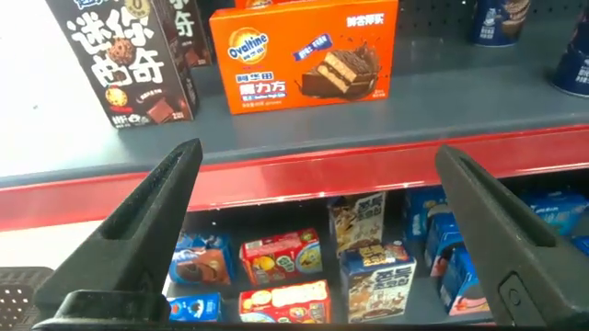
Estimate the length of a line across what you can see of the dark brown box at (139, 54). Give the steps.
Real span ≈ 9.5 cm
Edges: (84, 68), (180, 44)
Span in pixels = √((180 - 84)² + (68 - 44)²) = 99 px
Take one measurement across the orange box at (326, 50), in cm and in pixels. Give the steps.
Real span ≈ 17.4 cm
Edges: (219, 62), (393, 44)
Span in pixels = √((393 - 219)² + (62 - 44)²) = 175 px
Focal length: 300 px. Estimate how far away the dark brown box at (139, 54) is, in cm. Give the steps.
Depth = focal length × real span / span in pixels = 300 × 9.5 / 99 = 28.8 cm
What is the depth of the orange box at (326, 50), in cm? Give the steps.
Depth = focal length × real span / span in pixels = 300 × 17.4 / 175 = 29.8 cm
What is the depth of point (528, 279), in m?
0.07
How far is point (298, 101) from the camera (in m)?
0.33
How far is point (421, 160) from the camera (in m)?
0.28
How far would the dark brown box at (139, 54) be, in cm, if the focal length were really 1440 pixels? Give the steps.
Depth = focal length × real span / span in pixels = 1440 × 9.5 / 99 = 138.2 cm
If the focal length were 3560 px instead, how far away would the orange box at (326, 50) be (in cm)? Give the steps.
Depth = focal length × real span / span in pixels = 3560 × 17.4 / 175 = 354.0 cm
